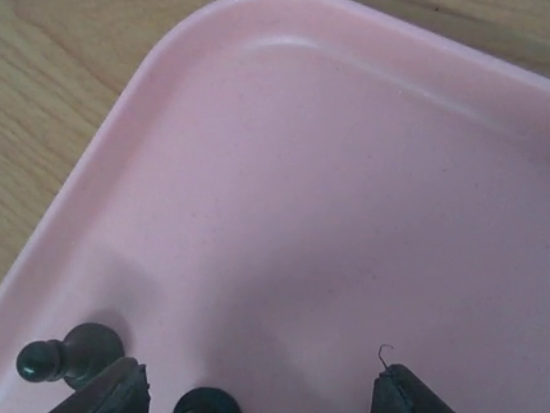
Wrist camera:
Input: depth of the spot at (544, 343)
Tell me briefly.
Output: I'd say 3.7 in.
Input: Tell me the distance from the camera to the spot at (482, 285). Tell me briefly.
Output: About 3.9 in.
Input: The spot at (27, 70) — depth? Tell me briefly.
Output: It's about 5.8 in away.
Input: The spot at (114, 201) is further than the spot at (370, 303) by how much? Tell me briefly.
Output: Depth difference is 0.9 in.
